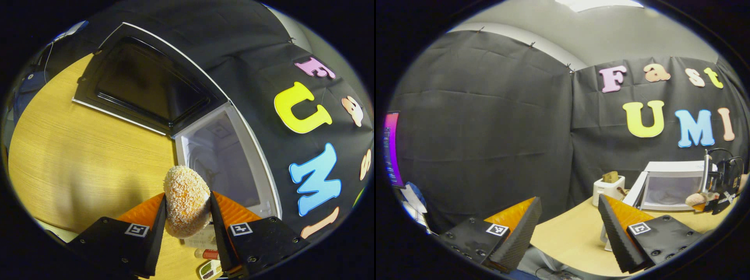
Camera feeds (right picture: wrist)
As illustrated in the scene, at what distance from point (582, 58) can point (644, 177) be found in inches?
125.37

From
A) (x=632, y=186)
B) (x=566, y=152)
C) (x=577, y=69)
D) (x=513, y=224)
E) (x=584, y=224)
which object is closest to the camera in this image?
(x=513, y=224)

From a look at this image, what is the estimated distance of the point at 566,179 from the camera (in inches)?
41.76

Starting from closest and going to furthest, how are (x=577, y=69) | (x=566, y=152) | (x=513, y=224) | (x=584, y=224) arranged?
(x=513, y=224) < (x=584, y=224) < (x=566, y=152) < (x=577, y=69)

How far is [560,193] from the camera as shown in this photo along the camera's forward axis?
99.5 centimetres

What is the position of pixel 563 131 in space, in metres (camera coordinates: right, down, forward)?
(0.001, -0.092, 1.092)

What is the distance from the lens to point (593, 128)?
3.532 feet

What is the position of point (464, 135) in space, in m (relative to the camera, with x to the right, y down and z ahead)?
(-0.551, -0.029, 0.528)

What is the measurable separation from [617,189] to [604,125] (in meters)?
0.66

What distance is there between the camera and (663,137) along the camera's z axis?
2.362 ft

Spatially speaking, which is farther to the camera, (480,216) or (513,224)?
(480,216)

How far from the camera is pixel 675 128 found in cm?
65.8

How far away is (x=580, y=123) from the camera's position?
1150mm

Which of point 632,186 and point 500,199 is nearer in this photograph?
point 500,199

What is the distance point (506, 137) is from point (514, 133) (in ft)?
0.20

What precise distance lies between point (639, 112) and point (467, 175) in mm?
1295

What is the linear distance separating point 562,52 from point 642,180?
9.687 feet

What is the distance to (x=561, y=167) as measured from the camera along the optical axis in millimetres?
1030

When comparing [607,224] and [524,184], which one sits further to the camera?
[524,184]

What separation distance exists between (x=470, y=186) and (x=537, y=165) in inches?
19.89

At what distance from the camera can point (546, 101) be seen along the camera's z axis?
0.98 meters

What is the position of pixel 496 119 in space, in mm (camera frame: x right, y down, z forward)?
(-408, -141, 684)

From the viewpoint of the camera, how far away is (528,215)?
3.72 inches
